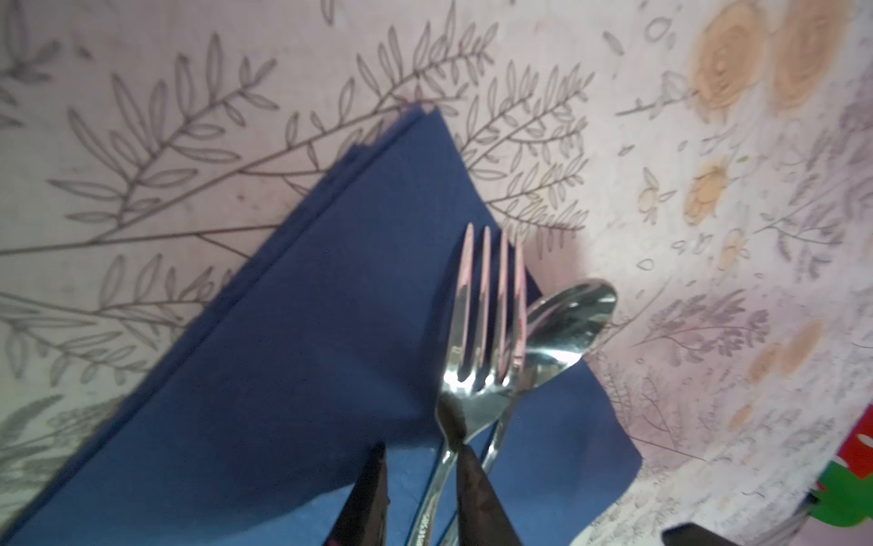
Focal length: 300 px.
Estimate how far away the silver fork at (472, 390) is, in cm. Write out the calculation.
Actual span ≈ 2.1 cm
Endpoints: (441, 385), (513, 398)
Span in pixels = √((513 - 441)² + (398 - 385)²) = 73 px
Distance = focal length · actual span / span in pixels = 300 · 2.1 / 73 = 8.6 cm
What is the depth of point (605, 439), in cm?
14.1
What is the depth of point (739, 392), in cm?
18.3
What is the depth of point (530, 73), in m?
0.07
